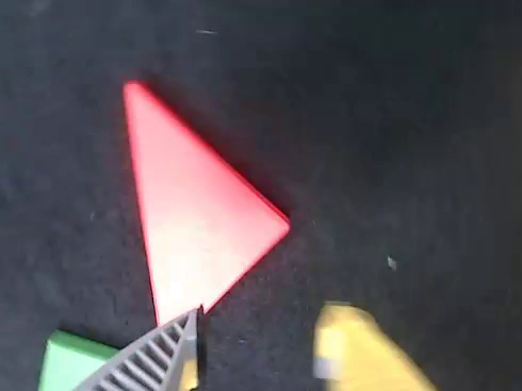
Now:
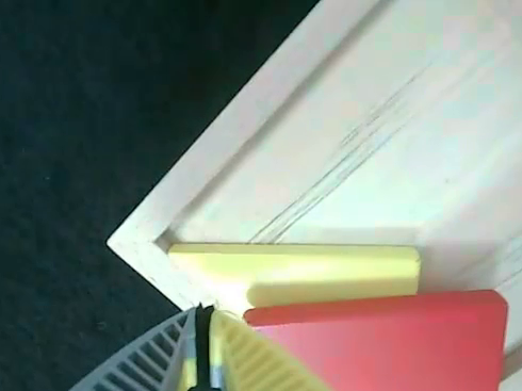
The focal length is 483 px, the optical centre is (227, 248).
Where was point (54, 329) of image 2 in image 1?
[423, 96]
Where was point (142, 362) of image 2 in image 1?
on the gripper
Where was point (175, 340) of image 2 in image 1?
on the gripper
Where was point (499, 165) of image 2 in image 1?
out of view
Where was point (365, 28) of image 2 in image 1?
out of view
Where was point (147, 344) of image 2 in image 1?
on the gripper
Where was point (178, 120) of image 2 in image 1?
out of view
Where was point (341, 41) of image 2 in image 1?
out of view
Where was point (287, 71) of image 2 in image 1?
out of view
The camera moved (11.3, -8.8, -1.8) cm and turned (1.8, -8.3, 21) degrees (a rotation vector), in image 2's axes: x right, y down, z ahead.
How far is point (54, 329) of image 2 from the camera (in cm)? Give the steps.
Same point in image 1: (423, 96)
Lens distortion: small
Without the rotation = (423, 96) rotated by (-1.8, 8.3, -21) degrees = (435, 27)
Shift in x = 435 - 54 = 381 px
Pixels from centre = 435 - 227 = 208 px
Depth = (focal length * move right - pixels from centre * move ahead) / shift = (483 * 11.3 - 208 * (-1.8)) / 381 = (5457.9 - (-374.4)) / 381 = 5832.3 / 381 = 15.3 cm
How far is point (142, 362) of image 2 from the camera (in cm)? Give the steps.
Same point in image 1: it moves with the camera, so can't triangulate
Estimated depth: about 10.4 cm
